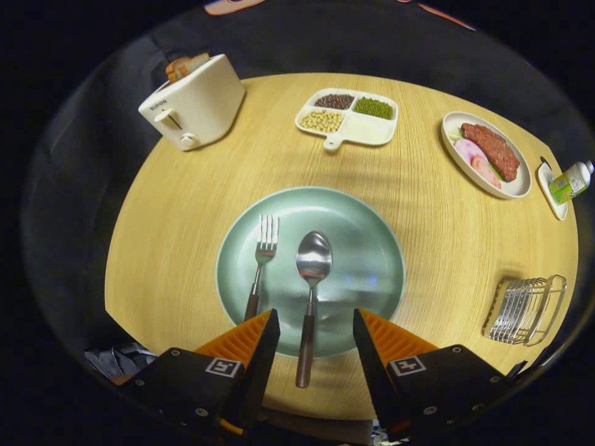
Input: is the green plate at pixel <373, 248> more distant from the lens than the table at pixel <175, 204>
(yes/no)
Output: No.
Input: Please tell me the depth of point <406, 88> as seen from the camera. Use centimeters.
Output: 32.4
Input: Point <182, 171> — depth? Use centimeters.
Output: 33.9
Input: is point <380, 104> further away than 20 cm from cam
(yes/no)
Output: Yes.
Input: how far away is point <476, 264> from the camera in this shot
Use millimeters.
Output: 181
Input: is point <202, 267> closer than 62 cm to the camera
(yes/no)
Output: Yes.
